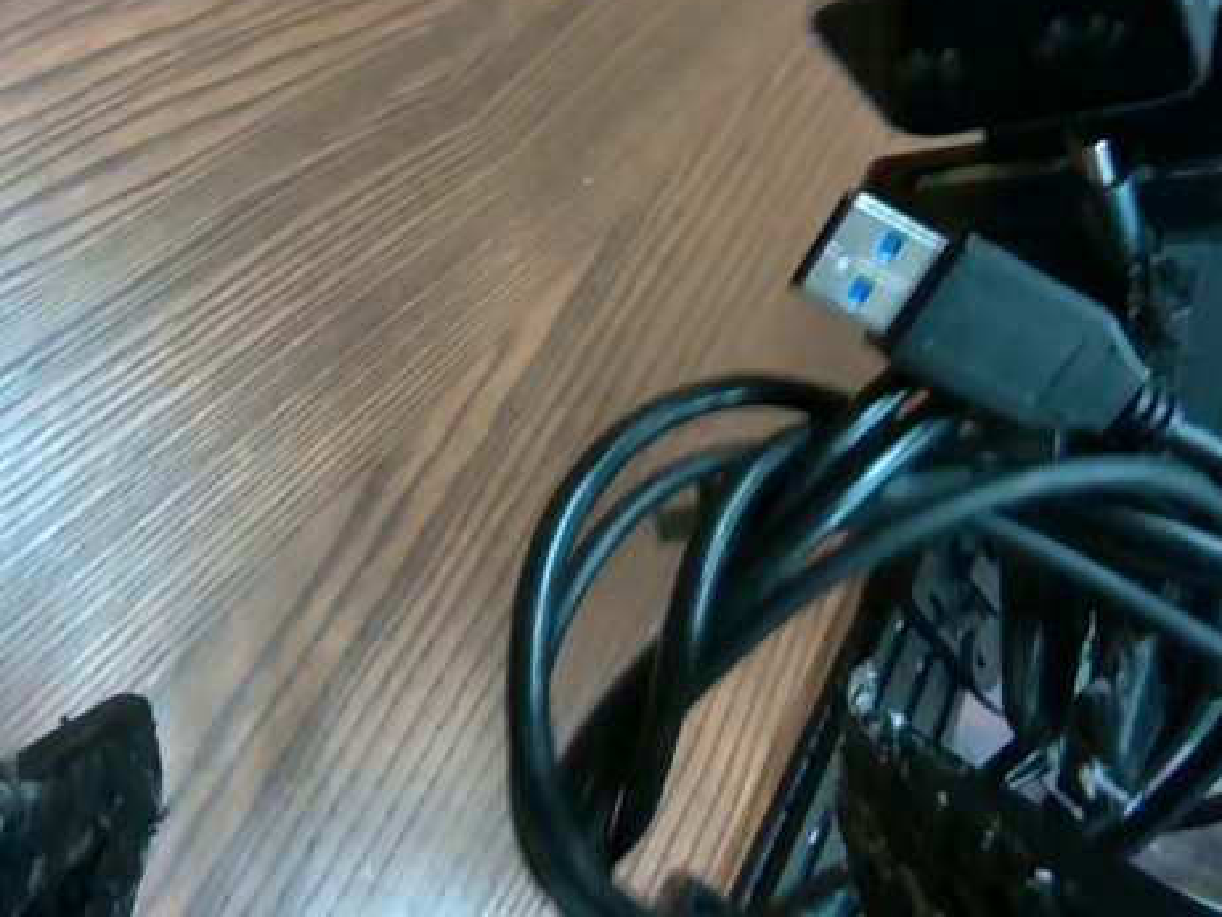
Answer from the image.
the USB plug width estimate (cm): 2.0
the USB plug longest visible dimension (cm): 5.0
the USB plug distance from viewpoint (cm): 12.0
